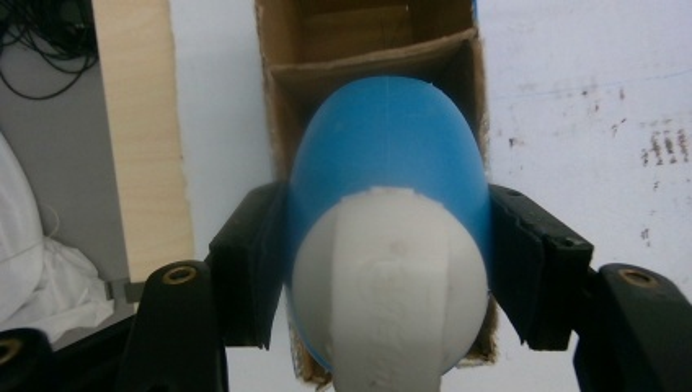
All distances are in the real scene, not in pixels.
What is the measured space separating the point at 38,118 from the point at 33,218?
30.2cm

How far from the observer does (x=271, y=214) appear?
84 mm

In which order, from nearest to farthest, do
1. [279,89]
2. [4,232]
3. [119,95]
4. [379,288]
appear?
[379,288] < [279,89] < [119,95] < [4,232]

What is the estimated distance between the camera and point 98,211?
106.3cm

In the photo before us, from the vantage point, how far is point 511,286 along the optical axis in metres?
0.084

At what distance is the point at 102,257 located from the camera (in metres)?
1.070

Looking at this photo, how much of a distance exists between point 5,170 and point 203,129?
1.134 meters

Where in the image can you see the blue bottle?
(384, 154)

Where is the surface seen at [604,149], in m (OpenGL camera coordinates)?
(0.229, 0.042, -0.312)

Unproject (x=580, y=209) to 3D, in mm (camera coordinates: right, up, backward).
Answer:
(209, -12, -315)

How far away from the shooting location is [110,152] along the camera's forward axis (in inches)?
41.25

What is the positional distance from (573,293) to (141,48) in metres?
0.410

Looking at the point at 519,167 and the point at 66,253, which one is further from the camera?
the point at 66,253

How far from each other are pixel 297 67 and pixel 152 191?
0.265 m

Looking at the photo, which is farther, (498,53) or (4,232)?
(4,232)

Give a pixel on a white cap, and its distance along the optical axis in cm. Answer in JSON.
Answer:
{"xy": [392, 286], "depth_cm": 5.9}

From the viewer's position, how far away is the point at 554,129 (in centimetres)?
31.3

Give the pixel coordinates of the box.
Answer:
[368, 56]

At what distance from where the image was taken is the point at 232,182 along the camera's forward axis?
339 mm

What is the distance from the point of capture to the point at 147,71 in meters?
0.351
